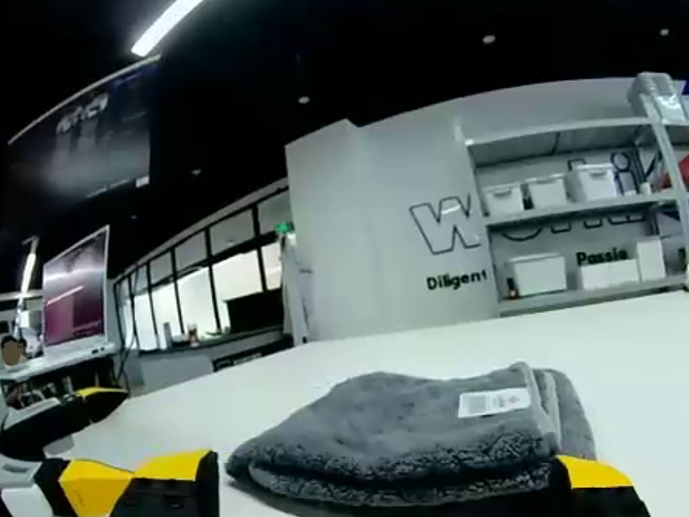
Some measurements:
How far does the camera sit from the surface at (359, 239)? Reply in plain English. The distance from the camera to the surface at (359, 239) is 287.7 centimetres.
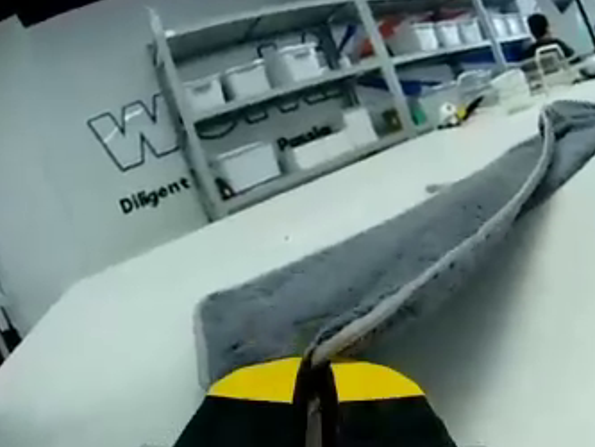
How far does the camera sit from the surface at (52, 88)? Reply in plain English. The distance from the camera to the surface at (52, 88) is 222.1 centimetres.
